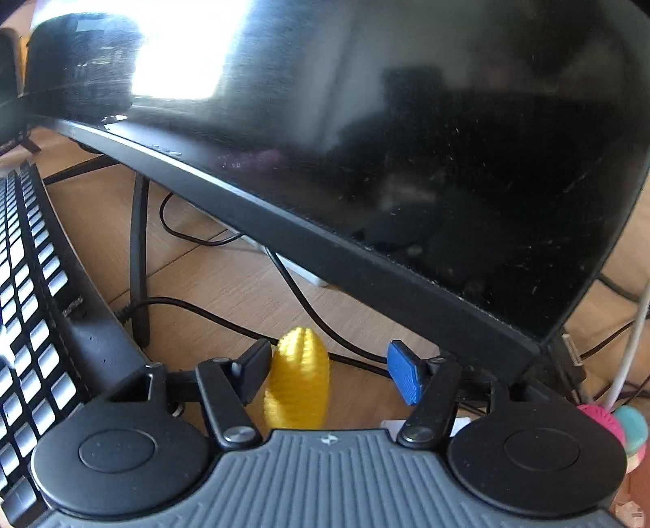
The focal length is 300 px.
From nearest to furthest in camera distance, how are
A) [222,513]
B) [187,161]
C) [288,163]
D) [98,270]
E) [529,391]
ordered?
[222,513], [529,391], [288,163], [187,161], [98,270]

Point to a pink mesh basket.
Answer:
(601, 418)

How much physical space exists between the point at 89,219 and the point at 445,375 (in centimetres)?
33.2

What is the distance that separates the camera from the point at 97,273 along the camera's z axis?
0.193 m

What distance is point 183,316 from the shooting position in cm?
19.1

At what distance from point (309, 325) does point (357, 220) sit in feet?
0.425

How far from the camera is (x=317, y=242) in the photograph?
96mm

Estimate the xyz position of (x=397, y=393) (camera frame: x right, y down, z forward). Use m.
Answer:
(0.042, 0.074, 0.178)

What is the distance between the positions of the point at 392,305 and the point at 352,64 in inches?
2.83

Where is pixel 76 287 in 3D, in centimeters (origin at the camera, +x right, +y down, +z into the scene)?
(-15.3, 0.7, 13.5)

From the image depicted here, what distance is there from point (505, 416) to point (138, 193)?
0.312 metres

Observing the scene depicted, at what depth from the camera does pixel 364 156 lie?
0.079m

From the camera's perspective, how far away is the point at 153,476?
0.039 metres

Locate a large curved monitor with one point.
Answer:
[406,141]

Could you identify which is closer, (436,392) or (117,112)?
(436,392)

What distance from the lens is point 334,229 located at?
0.302 feet

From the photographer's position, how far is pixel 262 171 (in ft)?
0.322

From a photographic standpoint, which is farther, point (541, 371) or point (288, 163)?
point (541, 371)

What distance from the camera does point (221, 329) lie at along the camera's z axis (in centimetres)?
19.0
